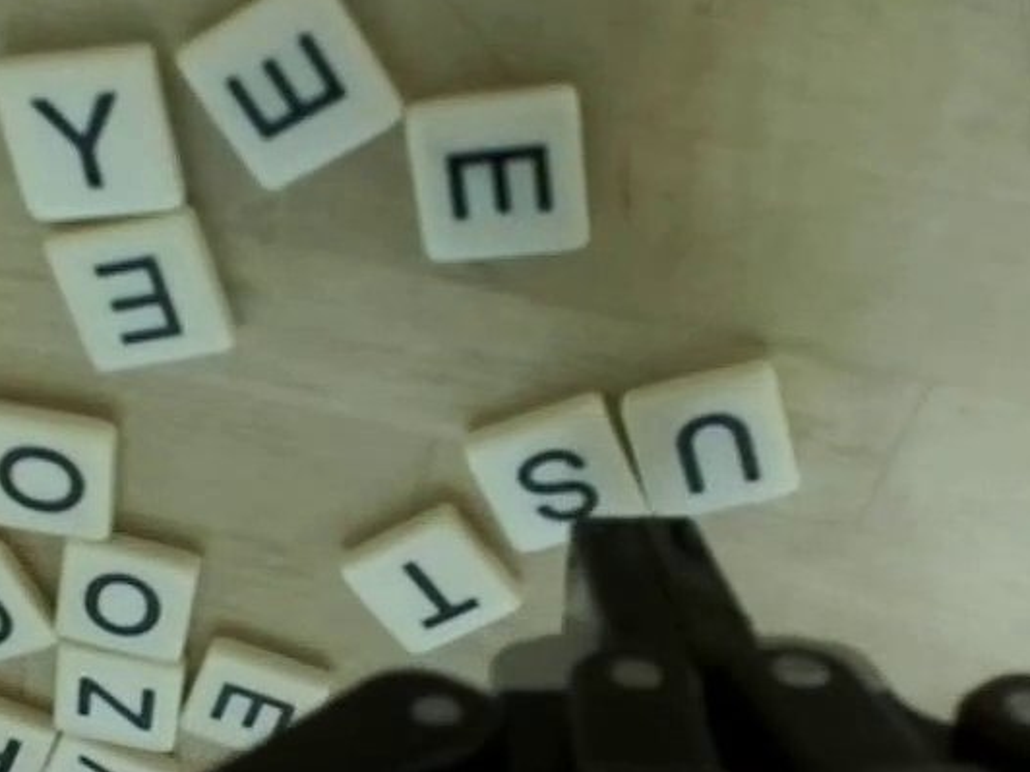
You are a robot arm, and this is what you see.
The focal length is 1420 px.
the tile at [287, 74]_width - 1.9 centimeters
